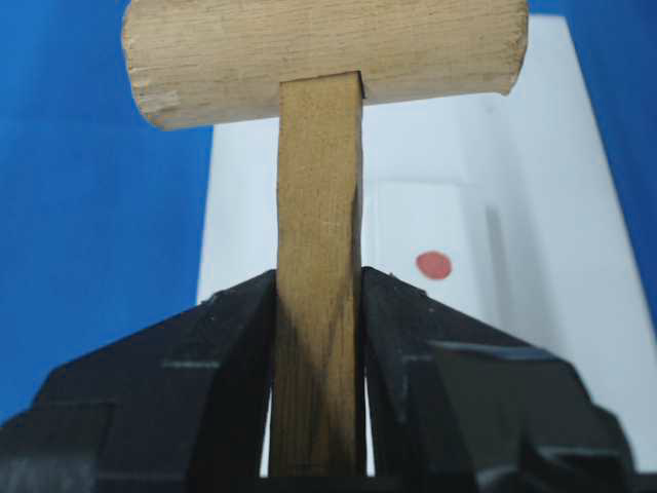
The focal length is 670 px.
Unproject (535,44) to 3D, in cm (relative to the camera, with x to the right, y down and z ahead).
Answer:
(13.4, -13.4, 42.2)

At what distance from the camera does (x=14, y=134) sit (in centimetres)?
36.6

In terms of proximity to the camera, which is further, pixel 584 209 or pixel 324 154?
pixel 584 209

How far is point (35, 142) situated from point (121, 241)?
0.279 ft

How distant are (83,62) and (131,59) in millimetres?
267

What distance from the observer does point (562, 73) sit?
16.11 inches

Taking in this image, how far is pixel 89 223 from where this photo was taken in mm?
339

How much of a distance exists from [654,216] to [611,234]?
0.093 ft

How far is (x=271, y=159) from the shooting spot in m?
0.365

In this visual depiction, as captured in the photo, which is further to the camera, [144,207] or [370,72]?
[144,207]

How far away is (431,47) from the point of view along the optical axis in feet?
0.483

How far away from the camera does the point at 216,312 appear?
106 mm

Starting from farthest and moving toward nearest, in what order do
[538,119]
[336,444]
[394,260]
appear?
[538,119] > [394,260] > [336,444]

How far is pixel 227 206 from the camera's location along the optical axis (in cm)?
34.8

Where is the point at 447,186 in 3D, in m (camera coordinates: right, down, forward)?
(0.064, -0.037, 0.349)

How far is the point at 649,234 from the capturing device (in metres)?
0.350

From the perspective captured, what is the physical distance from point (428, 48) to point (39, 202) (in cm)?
26.2

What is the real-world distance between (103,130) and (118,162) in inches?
0.99

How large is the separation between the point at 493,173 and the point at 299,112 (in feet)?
0.785

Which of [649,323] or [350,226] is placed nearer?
[350,226]

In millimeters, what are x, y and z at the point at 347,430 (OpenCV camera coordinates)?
(4, 33, 126)

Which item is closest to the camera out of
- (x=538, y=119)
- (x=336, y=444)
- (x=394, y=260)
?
(x=336, y=444)

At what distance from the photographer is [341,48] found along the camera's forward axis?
150 millimetres
